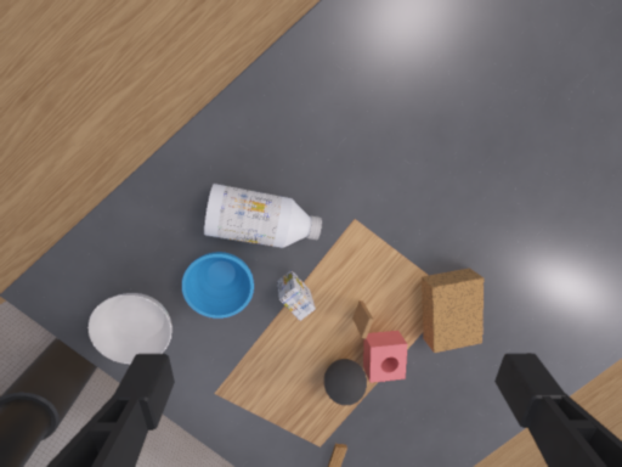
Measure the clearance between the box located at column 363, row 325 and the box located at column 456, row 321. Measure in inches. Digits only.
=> 4
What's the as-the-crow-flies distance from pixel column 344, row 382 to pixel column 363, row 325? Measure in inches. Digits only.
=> 4
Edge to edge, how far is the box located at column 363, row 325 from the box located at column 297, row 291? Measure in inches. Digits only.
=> 3
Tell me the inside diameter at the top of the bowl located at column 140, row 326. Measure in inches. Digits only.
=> 4
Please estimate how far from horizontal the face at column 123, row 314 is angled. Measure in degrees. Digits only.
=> 0
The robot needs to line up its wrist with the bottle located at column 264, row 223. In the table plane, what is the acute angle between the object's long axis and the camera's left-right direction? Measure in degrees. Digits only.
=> 13
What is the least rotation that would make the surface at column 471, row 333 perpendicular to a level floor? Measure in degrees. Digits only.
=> 90
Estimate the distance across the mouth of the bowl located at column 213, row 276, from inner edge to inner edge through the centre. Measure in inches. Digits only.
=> 3
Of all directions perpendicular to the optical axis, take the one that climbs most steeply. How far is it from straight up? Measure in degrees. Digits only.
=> 71
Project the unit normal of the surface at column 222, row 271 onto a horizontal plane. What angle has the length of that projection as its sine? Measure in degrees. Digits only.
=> 0
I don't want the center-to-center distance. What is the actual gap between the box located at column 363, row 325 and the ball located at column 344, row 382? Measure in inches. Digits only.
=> 2
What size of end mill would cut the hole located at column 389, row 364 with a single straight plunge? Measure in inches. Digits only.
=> 1
